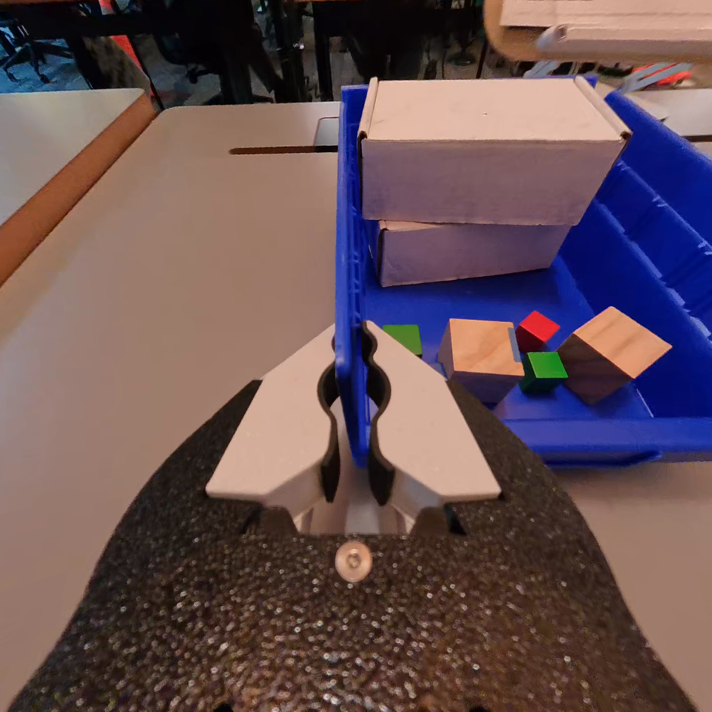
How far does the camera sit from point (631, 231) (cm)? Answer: Maybe 21.4 centimetres.
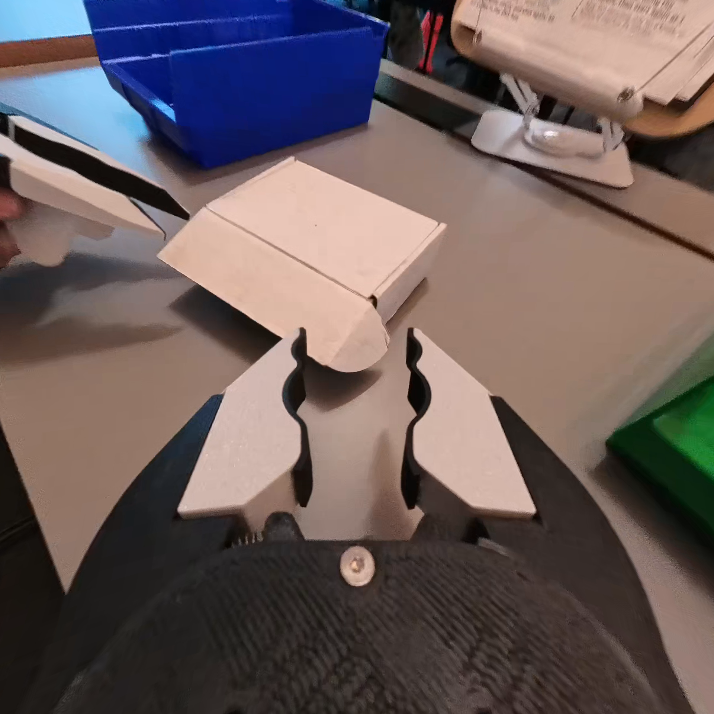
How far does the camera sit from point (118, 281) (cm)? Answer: Maybe 24.9 centimetres.
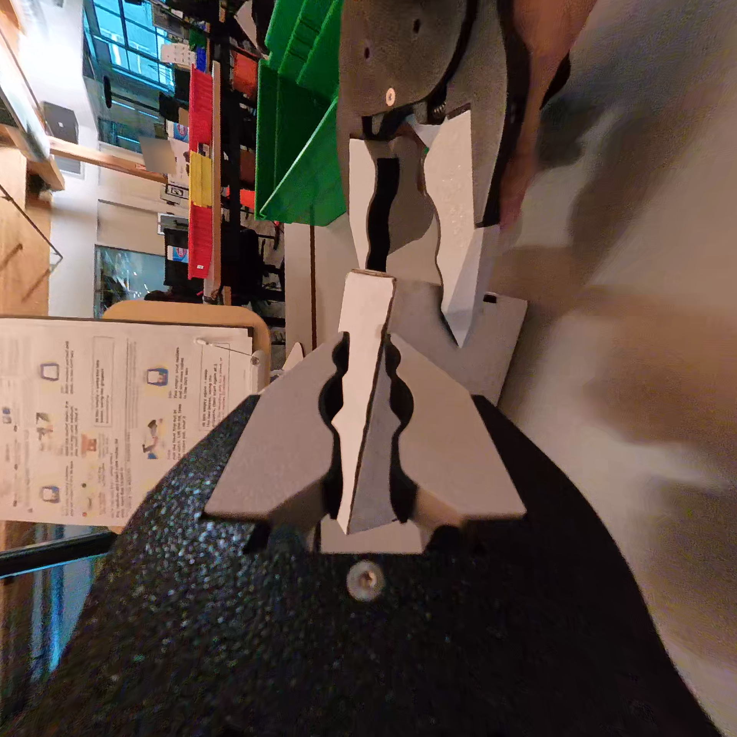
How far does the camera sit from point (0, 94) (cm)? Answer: Maybe 337.9 centimetres.
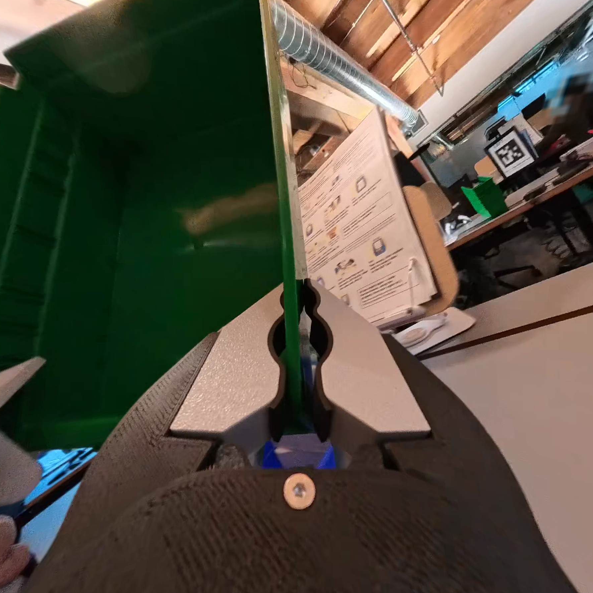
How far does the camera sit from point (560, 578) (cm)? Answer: Maybe 4.1 centimetres.
